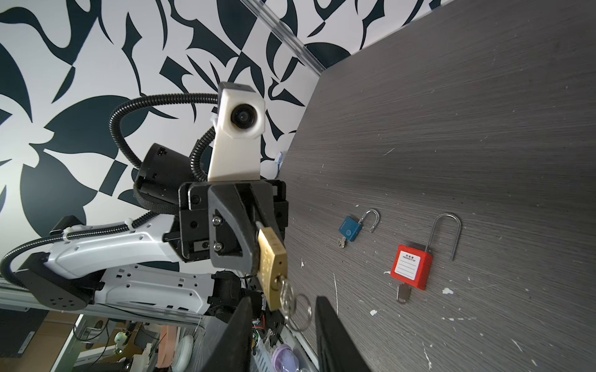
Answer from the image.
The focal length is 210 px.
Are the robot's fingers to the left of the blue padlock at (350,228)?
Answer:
yes
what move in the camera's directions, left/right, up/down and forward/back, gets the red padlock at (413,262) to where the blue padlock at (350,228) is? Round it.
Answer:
2 inches to the left; 1 inch up; 5 inches forward
